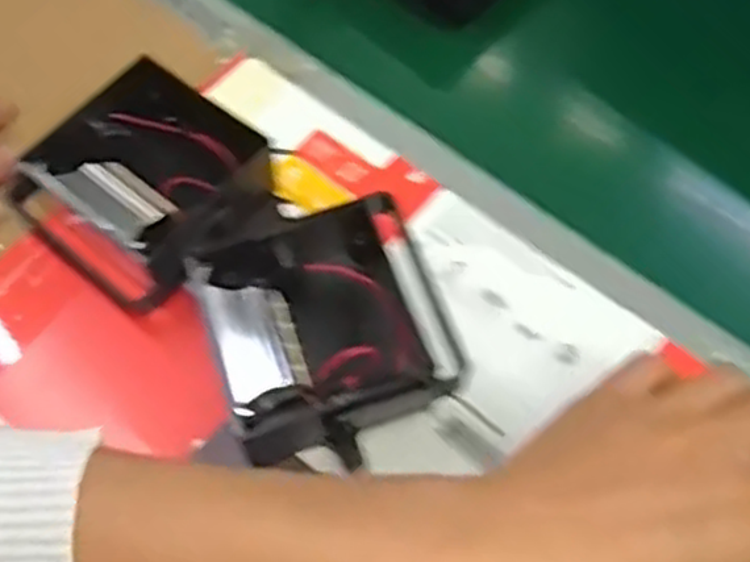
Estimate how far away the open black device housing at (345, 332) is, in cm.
38.9
